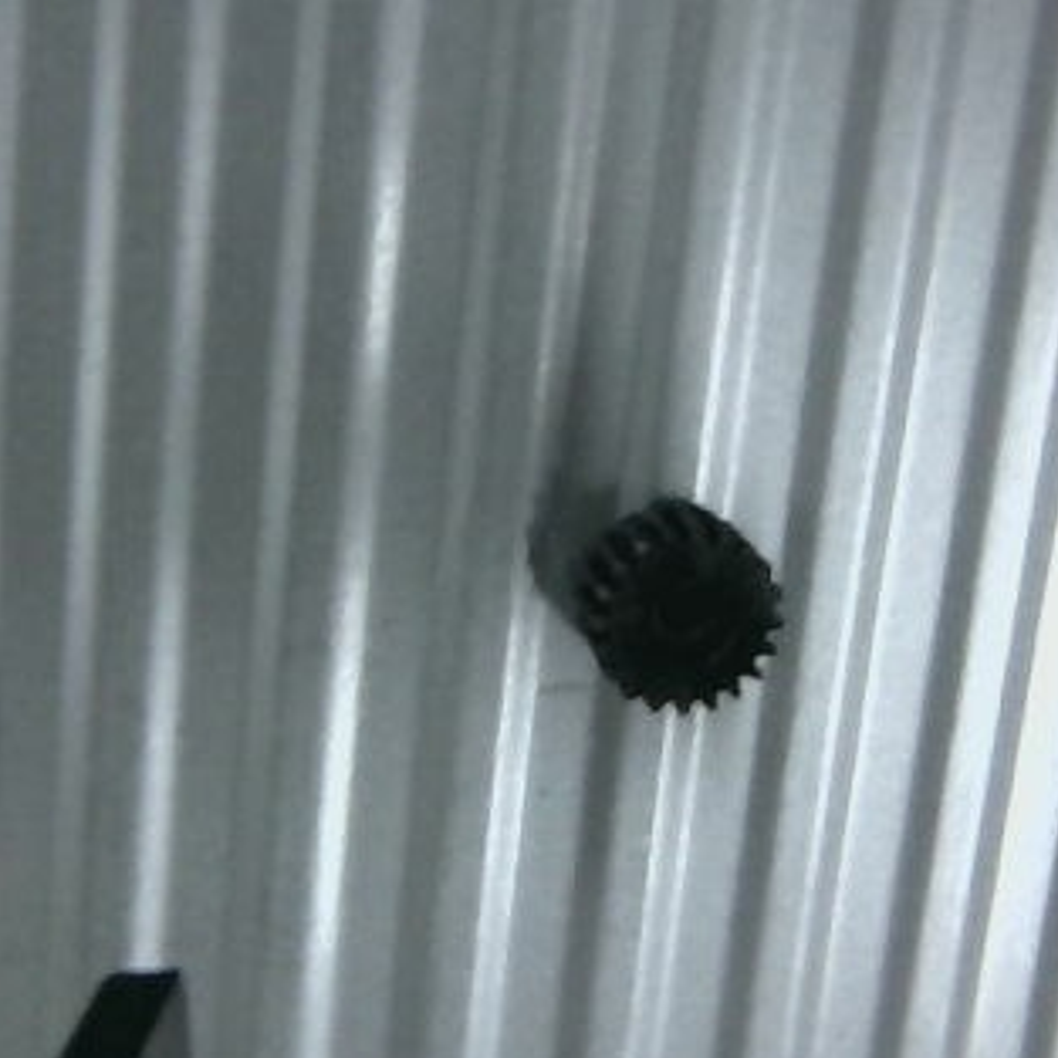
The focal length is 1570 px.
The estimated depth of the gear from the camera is 7 in.
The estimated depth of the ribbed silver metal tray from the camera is 7 in.
